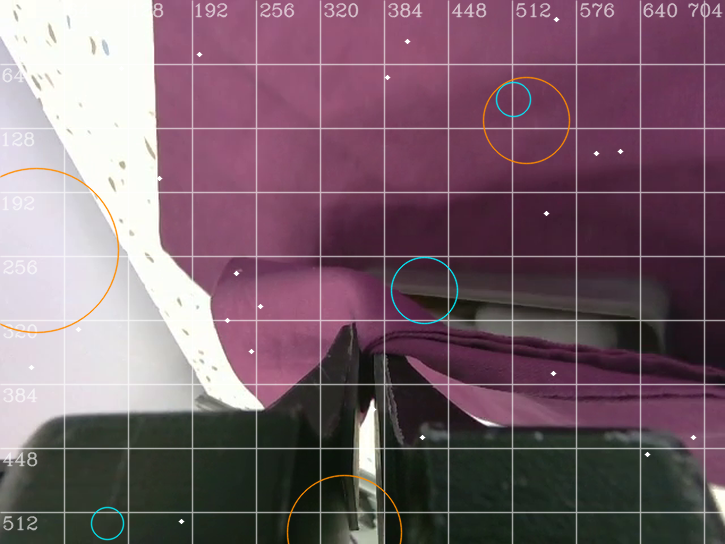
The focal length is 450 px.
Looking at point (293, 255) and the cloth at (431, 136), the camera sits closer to the cloth at (431, 136).
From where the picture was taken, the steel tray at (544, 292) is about 22.5 cm away.
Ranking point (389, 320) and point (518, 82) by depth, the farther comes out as point (518, 82).
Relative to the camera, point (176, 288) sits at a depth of 58.3 cm.
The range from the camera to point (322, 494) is 5.4 cm.
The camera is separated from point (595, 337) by 21.4 cm.
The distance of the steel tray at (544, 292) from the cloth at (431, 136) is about 10.2 cm.
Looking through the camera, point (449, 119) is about 23.0 cm away.
